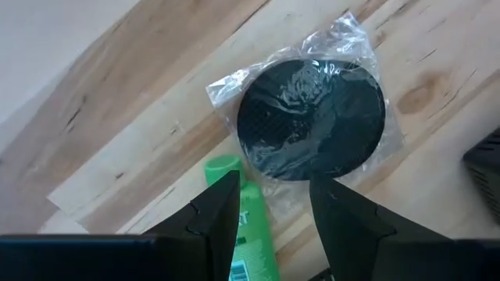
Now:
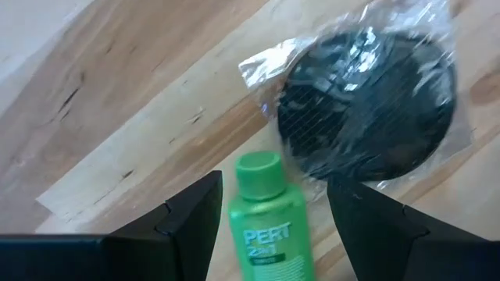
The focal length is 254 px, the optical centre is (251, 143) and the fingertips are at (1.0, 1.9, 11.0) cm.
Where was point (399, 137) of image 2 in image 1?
[341, 142]
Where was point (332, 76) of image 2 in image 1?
[279, 95]
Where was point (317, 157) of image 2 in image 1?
[271, 159]
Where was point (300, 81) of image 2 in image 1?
[254, 99]
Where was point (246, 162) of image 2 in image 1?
[212, 164]
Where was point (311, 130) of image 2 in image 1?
[265, 138]
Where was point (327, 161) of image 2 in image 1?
[280, 162]
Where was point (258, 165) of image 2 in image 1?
[221, 166]
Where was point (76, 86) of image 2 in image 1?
[79, 106]
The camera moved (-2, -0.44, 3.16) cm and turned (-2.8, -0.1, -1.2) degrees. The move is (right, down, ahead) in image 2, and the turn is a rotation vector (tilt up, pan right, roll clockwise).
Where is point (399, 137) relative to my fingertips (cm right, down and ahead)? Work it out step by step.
In image 1: (341, 142)
Lens distortion: small
Corrected for the turn = (341, 142) rotated by (2.8, 0.1, 1.2) degrees = (342, 131)
Disparity in x = 342 − 399 = -57 px
Pixels from centre = 342 − 251 = 91 px
Depth = (focal length × move right − pixels from centre × move ahead) / disparity = (254 × (-2) − 91 × 3.16) / (-57) = (-508 − 287.56) / (-57) = -795.56 / (-57) = 14.0 cm
Right of the camera = (x − centre x) × depth / focal length = (399 − 251) × 14.0 / 254 = 8.2 cm
Down from the camera = (y − centre y) × depth / focal length = (137 − 143) × 14.0 / 254 = -0.3 cm
Offset = (right, down, depth) − fingertips = (8.2, -0.3, 14.0) − (1.0, 1.9, 11.0) = (7.2, -2.2, 3.0) cm
Between the fingers? no
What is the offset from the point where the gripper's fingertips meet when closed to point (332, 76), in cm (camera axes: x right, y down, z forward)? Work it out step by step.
In image 1: (279, 95)
Lens distortion: small
Corrected for the turn = (279, 95) rotated by (2.8, 0.1, 1.2) degrees = (281, 83)
Disparity in x = 281 − 332 = -51 px
Pixels from centre = 281 − 251 = 30 px
Depth = (focal length × move right − pixels from centre × move ahead) / disparity = (254 × (-2) − 30 × 3.16) / (-51) = (-508 − 94.8) / (-51) = -602.8 / (-51) = 11.8 cm
Right of the camera = (x − centre x) × depth / focal length = (332 − 251) × 11.8 / 254 = 3.8 cm
Down from the camera = (y − centre y) × depth / focal length = (76 − 143) × 11.8 / 254 = -3.1 cm
Offset = (right, down, depth) − fingertips = (3.8, -3.1, 11.8) − (1.0, 1.9, 11.0) = (2.8, -5.0, 0.8) cm
Between the fingers? no
